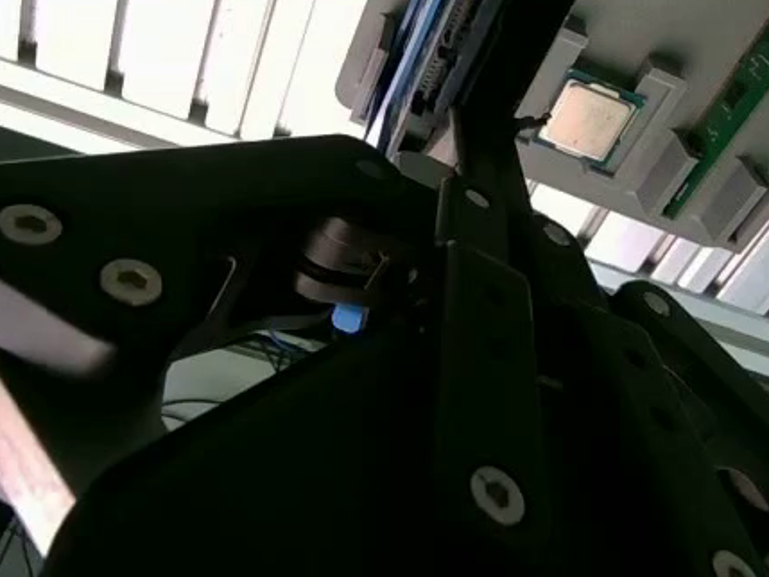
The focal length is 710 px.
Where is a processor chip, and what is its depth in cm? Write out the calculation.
Location: (585, 126)
Endpoints: (570, 153), (605, 86)
Apparent span = √((605 − 570)² + (153 − 86)²) = 76 px
Actual span ≈ 3.2 cm
Depth = focal length × actual span / apparent span = 710 × 3.2 / 76 = 29.9 cm
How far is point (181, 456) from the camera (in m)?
0.06
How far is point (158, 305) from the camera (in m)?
0.07
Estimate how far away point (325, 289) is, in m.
0.11
